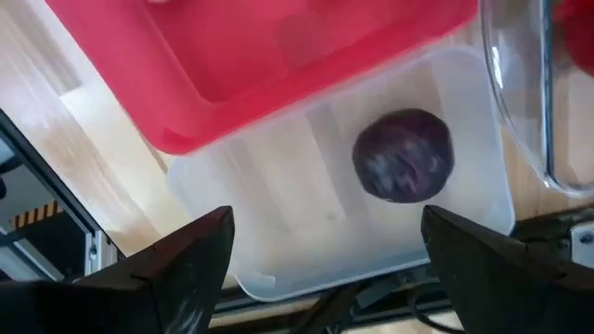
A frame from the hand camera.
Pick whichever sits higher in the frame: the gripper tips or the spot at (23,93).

The spot at (23,93)

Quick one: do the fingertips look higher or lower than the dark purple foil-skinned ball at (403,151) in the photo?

Lower

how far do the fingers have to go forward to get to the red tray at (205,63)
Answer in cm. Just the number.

13.0

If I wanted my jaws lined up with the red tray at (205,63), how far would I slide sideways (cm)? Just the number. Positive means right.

-7.8

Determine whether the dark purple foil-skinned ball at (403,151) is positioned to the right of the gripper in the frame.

Yes

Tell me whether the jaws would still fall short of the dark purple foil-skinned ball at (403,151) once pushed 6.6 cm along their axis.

Yes

